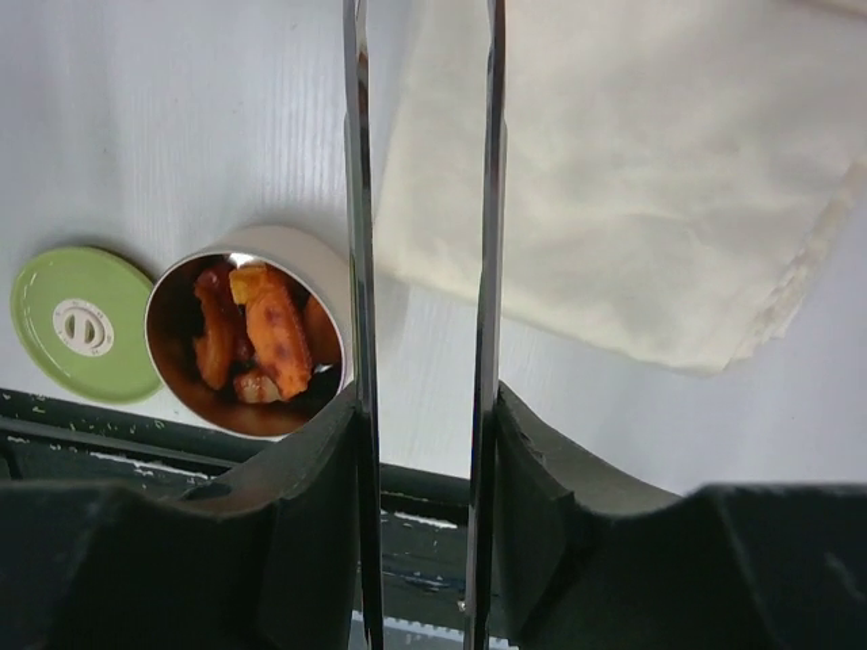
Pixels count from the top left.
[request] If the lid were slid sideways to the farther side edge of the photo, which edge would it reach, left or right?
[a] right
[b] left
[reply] [a] right
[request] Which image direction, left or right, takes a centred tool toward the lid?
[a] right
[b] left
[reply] [b] left
